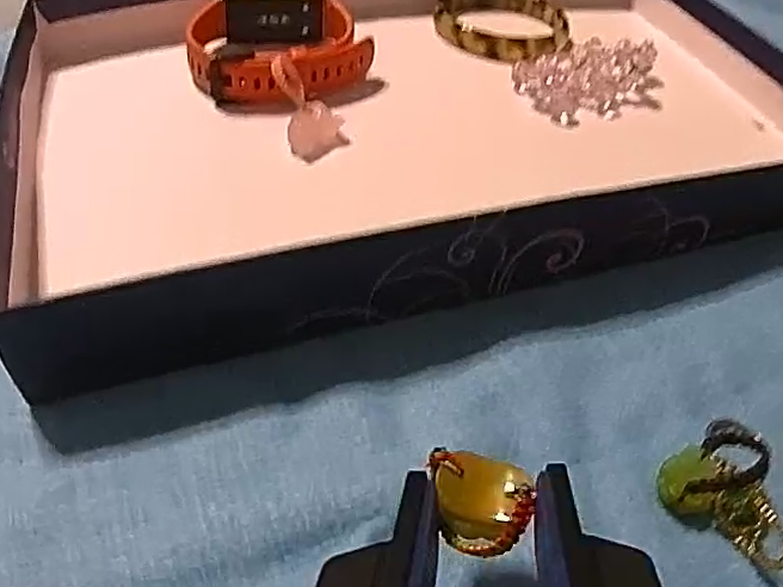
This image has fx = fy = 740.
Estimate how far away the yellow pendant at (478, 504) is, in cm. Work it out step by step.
True size ~ 1.8 cm
Edge pixels: (475, 555), (482, 456)
Apparent size = sqrt((482 - 475)**2 + (555 - 456)**2) = 99 px
Distance from the camera = focal length * true size / apparent size = 740 * 1.8 / 99 = 13.5 cm
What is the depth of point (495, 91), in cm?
27.7
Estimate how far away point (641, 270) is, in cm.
21.7
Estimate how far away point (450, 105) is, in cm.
26.5
